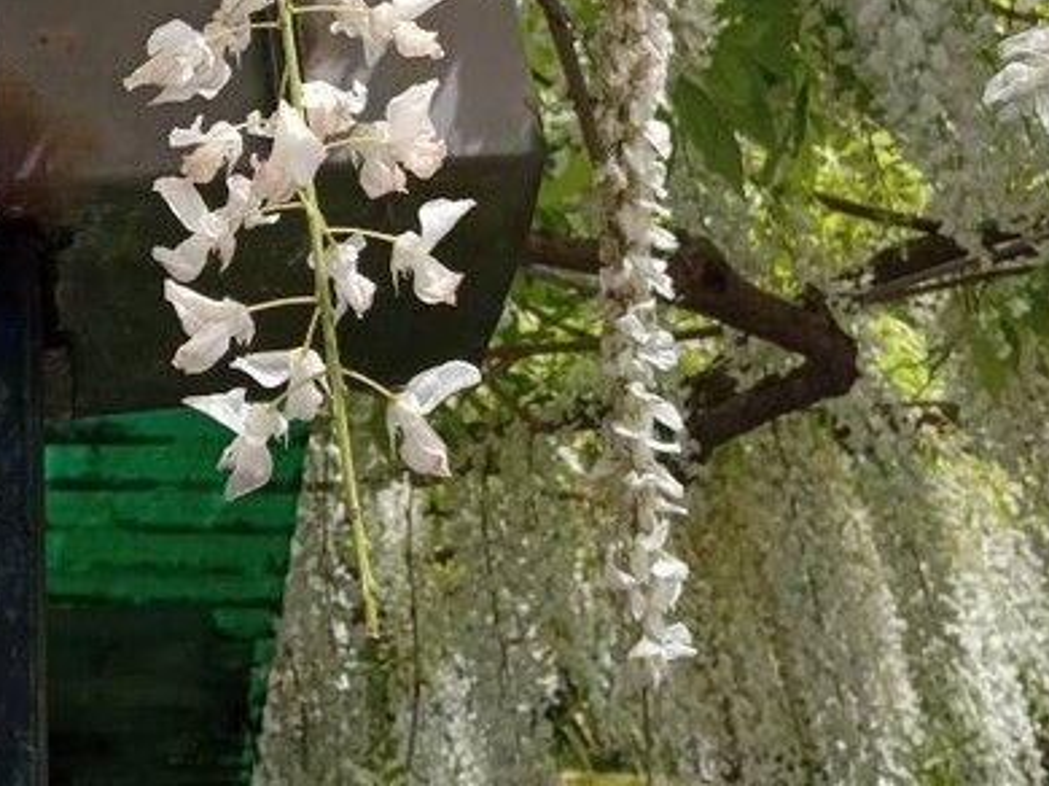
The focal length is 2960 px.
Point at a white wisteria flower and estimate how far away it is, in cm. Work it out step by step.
Position in the image: (420, 407)
Endpoints: (410, 467), (447, 362)
Apparent size = sqrt((447 - 410)^2 + (467 - 362)^2) = 111 px
Physical size ≈ 2.2 cm
Depth = focal length * physical size / apparent size = 2960 * 2.2 / 111 = 58.7 cm
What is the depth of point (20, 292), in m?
0.799
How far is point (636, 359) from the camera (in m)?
0.743
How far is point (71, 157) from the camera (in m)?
0.809
